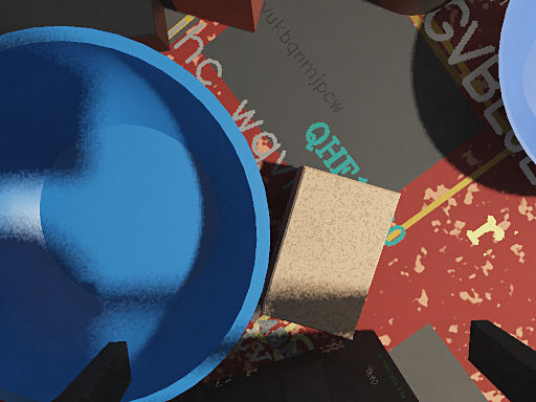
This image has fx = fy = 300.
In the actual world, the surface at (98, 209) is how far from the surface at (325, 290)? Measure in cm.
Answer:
11
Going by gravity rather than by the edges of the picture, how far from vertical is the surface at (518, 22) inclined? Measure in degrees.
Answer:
48
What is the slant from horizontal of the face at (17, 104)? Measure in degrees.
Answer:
66
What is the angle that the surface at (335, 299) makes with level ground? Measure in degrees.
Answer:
0
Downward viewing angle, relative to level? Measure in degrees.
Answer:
84
